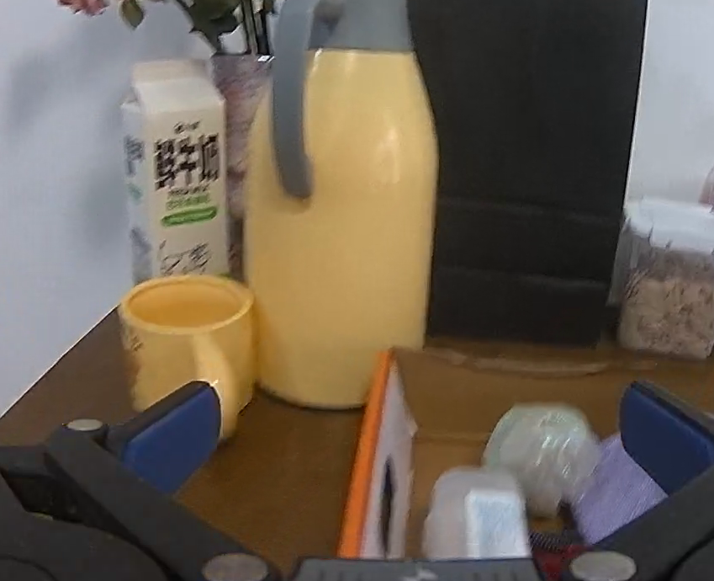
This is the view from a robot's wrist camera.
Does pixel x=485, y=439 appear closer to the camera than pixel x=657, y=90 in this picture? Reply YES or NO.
YES.
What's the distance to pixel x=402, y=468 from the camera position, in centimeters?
About 36.3 cm from the camera.
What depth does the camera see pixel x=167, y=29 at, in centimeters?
Its depth is about 62.8 cm.
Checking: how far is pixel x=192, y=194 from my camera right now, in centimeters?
The depth is 51.1 cm.
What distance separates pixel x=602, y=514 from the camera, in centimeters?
About 31.1 cm.
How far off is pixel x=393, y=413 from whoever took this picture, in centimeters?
The depth is 37.1 cm.
